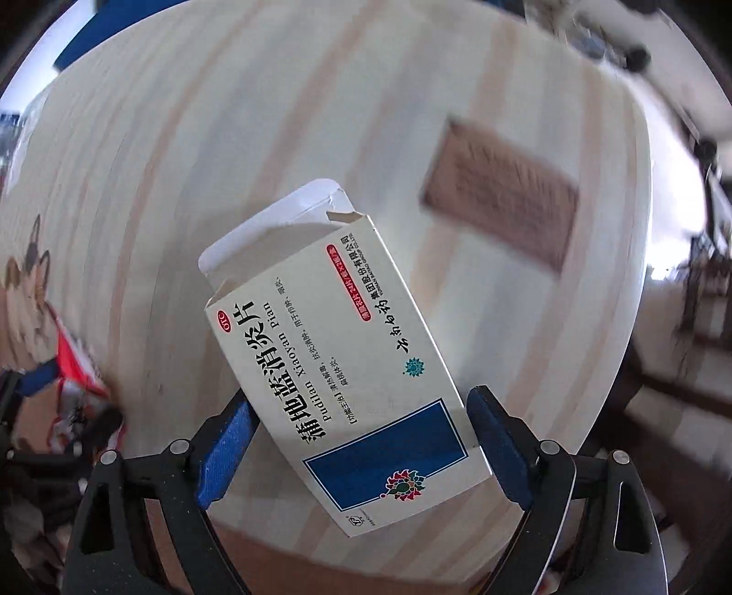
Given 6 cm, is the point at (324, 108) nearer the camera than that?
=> No.
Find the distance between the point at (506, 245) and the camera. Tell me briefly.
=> 12.6 cm or so.
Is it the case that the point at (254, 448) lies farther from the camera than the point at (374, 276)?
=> Yes.
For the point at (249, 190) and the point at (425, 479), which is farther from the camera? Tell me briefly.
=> the point at (249, 190)
